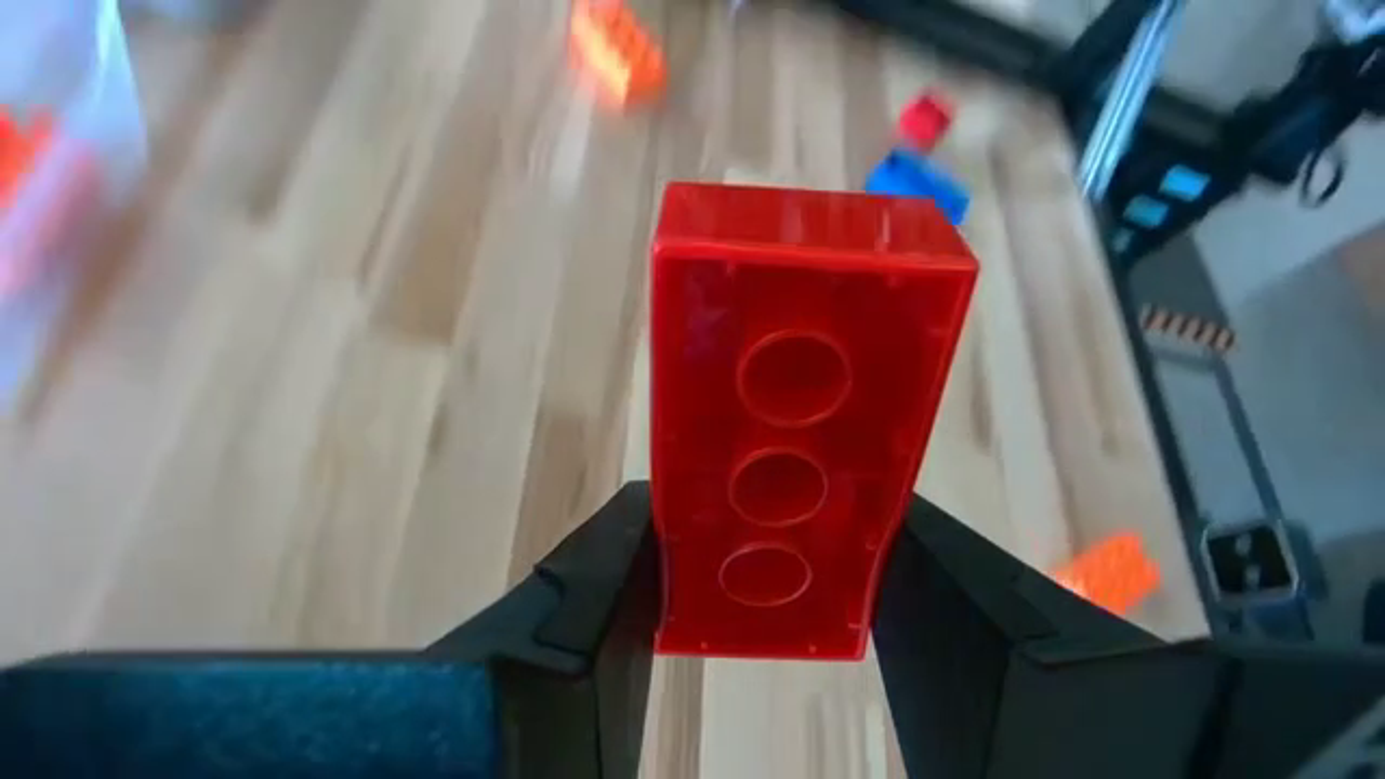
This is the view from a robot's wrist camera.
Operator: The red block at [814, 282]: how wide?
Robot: approx. 1.2 inches
